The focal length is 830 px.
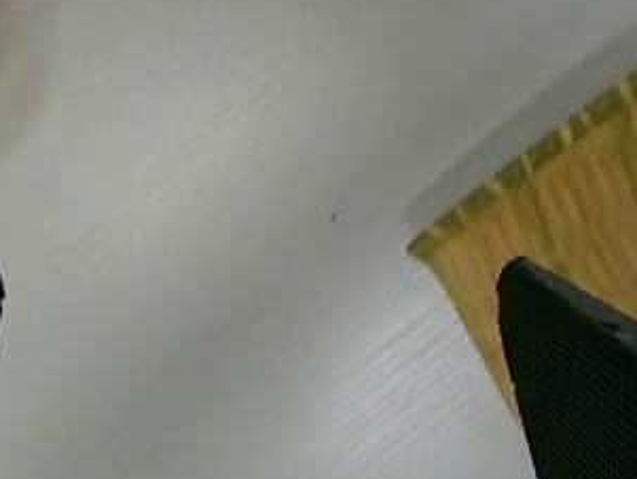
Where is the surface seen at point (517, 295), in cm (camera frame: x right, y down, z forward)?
(3.4, 0.9, 14.6)

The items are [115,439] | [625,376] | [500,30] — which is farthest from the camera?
[115,439]

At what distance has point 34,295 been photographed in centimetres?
38.4

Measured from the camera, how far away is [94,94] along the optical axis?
36.4 centimetres

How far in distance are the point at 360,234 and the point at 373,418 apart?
8.2 centimetres

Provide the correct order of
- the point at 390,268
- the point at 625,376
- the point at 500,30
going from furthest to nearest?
the point at 390,268 → the point at 500,30 → the point at 625,376

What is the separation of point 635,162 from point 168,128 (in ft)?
0.635

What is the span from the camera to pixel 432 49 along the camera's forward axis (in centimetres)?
34.5

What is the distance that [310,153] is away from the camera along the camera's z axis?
358mm

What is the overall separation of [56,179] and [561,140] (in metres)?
0.219

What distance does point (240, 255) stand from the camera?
14.54 inches

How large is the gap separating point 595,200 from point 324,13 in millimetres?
133

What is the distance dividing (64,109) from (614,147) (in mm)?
234

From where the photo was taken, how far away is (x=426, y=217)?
1.172 feet

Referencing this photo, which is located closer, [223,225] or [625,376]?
[625,376]

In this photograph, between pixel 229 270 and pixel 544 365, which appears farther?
pixel 229 270

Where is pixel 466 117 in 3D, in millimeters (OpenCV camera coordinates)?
(62, -51, 348)

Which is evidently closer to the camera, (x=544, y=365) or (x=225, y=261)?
(x=544, y=365)

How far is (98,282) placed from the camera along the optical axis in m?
0.379

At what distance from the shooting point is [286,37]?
13.79 inches

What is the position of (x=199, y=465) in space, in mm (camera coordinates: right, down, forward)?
(-55, 103, 389)

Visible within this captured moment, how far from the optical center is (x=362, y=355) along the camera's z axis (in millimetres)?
371

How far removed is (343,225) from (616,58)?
0.131 meters
